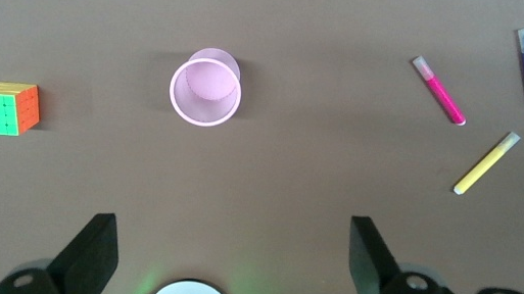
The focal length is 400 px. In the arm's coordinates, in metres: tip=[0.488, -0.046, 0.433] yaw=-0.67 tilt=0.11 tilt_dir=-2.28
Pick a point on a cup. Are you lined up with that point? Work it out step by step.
Cup: at (205, 86)
Where the gripper would land: (253, 74)
Gap right in the image ≈ -0.070 m
Gap up in the image ≈ -0.015 m
Image right, in the arm's axes = (cos(yaw), sin(yaw)) = (cos(-0.67), sin(-0.67)) = (0.784, -0.621)
Image up, in the arm's axes = (-sin(yaw), cos(yaw)) = (0.621, 0.784)
Move = gap right × image right + gap up × image up = -0.070 × (0.784, -0.621) + (-0.015) × (0.621, 0.784) = (-0.064, 0.032) m
Goal = tip + move = (0.488, -0.046) + (-0.064, 0.032) = (0.424, -0.014) m
Length of the move = √((-0.064)² + 0.032²) = 0.072 m
Lined up (within 0.02 m)? 0.072 ≥ 0.02, so no
